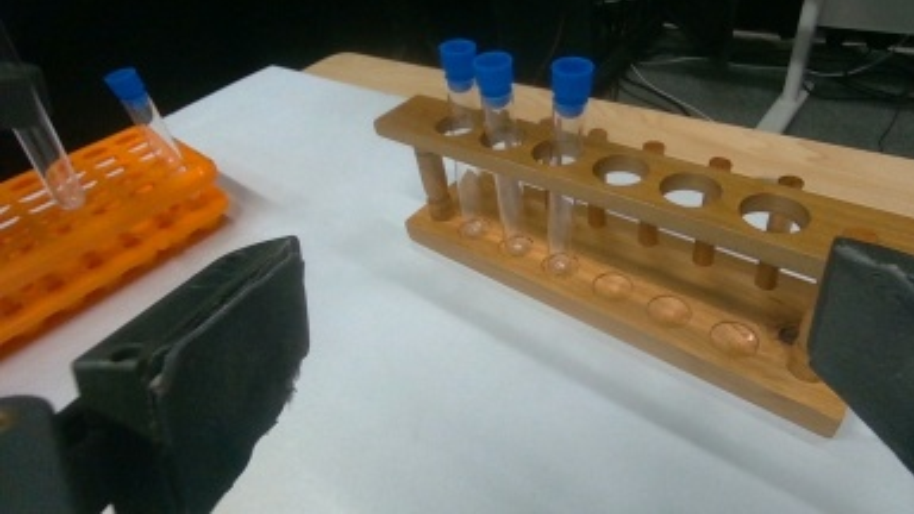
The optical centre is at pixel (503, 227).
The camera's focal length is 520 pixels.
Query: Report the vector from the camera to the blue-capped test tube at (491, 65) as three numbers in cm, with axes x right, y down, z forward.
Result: (-0.5, -6.8, 21.6)
